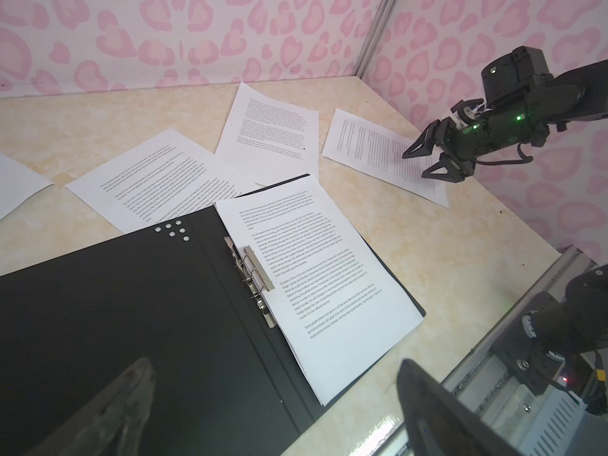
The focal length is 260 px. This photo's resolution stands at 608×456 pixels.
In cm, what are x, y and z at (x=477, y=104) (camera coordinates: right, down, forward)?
(33.1, -22.3, 53.9)

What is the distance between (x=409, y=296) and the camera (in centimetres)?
42.4

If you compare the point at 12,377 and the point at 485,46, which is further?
the point at 485,46

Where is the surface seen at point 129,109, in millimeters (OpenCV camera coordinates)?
(-350, -222, 471)

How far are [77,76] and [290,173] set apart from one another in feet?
1.529

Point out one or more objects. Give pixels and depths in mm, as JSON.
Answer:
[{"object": "folder", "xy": [115, 335], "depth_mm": 262}, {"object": "metal clip", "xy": [252, 280], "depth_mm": 349}]

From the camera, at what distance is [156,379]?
254 mm

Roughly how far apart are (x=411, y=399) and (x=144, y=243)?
1.159ft

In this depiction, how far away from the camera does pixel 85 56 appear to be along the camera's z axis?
1.468 feet

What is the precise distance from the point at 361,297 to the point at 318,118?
0.445m

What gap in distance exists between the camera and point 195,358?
10.86 inches

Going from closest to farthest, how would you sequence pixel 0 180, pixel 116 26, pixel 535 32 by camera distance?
pixel 0 180 → pixel 116 26 → pixel 535 32

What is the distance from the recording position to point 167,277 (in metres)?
0.314

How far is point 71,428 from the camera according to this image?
5.7cm

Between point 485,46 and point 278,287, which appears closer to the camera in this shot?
point 278,287

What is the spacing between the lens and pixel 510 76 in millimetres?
440

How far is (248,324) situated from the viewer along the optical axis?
1.039 ft

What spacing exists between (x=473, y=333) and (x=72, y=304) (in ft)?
1.804
